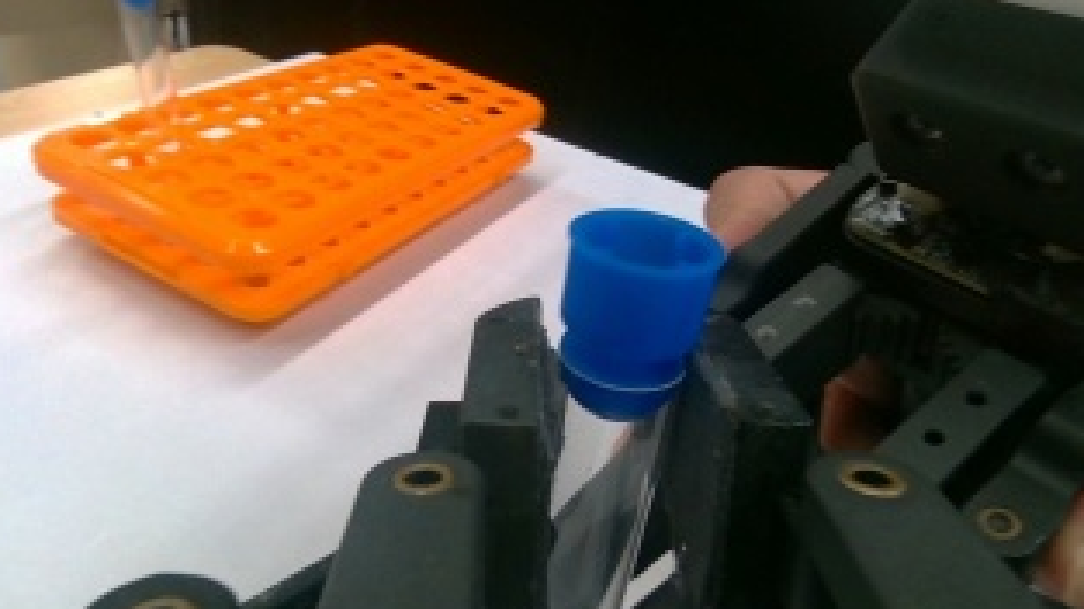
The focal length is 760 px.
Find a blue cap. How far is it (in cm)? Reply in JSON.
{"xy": [638, 306], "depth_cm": 8.2}
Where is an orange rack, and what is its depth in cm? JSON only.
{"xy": [251, 188], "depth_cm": 31.1}
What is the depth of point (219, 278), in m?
0.30
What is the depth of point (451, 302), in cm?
35.2
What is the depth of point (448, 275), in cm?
36.9
